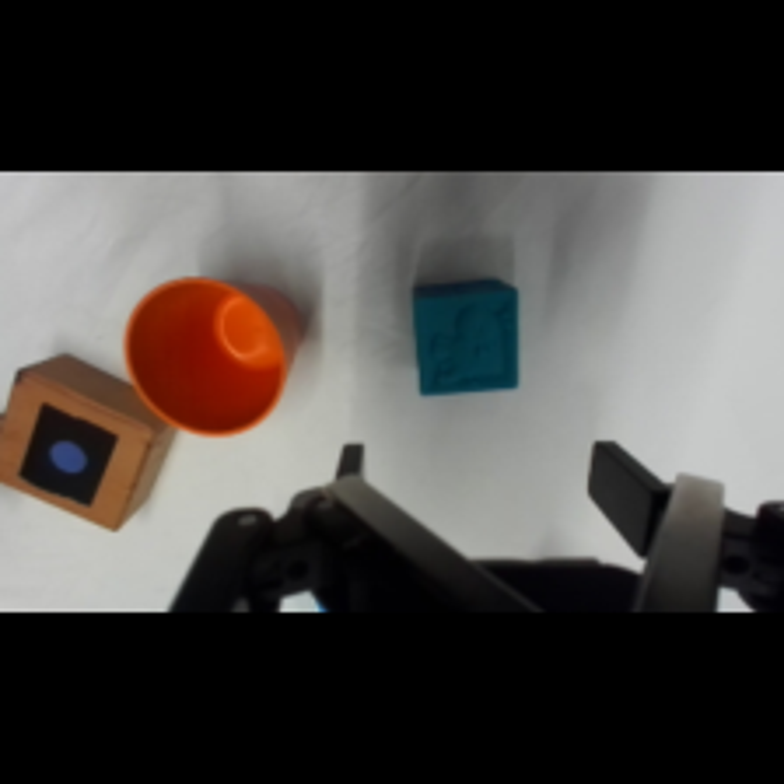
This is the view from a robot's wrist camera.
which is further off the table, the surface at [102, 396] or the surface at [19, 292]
The surface at [102, 396]
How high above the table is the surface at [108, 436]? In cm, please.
3.7 cm
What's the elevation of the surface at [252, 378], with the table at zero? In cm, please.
1.8 cm
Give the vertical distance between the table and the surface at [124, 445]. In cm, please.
3.8 cm
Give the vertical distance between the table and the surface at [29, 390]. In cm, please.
3.8 cm
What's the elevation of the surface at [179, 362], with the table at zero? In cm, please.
4.7 cm
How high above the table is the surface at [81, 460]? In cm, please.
3.7 cm
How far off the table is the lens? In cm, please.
27.9 cm
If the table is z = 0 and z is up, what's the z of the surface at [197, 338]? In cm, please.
2.5 cm
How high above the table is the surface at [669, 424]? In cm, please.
0.0 cm
